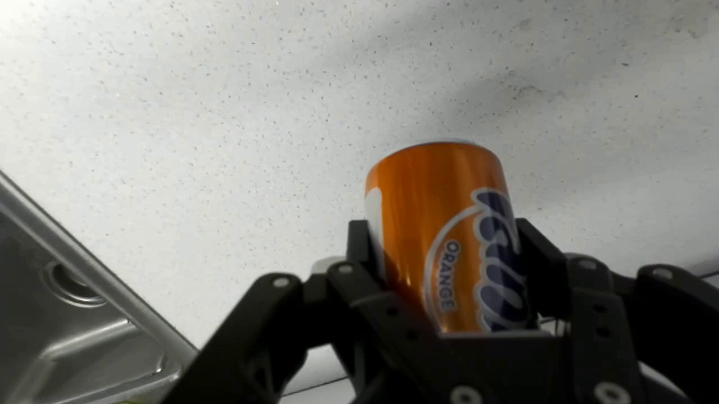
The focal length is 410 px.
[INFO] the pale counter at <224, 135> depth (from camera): 0.41 m.
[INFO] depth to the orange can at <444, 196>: 0.14 m.
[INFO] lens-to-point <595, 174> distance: 0.44 m.
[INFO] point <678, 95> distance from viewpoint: 0.39 m.
